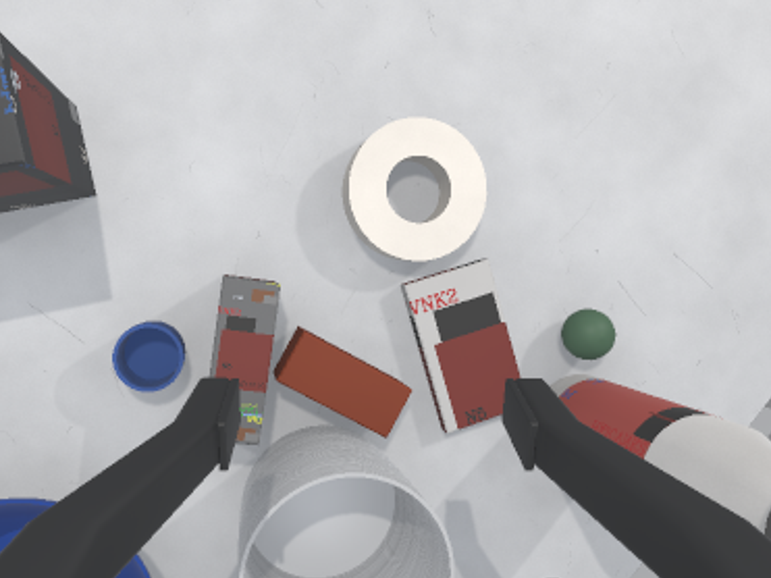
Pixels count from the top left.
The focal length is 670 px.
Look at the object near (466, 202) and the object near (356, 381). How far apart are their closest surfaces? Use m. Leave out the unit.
0.051
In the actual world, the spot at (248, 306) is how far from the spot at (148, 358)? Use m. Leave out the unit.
0.068
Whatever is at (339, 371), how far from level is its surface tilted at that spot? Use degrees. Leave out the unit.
0
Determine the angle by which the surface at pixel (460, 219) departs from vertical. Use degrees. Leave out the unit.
90
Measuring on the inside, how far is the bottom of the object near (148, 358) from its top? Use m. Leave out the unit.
0.019
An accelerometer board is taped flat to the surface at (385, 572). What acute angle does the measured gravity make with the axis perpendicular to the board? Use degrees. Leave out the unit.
87
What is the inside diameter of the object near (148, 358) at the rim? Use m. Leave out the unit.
0.027
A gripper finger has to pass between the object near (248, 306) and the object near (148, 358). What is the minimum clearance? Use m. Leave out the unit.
0.012
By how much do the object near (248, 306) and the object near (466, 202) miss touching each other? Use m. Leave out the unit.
0.046
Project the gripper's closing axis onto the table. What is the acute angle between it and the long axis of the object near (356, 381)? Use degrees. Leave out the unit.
29
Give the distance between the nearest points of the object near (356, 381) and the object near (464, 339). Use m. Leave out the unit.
0.014
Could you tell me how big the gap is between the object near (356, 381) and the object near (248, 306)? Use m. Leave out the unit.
0.005
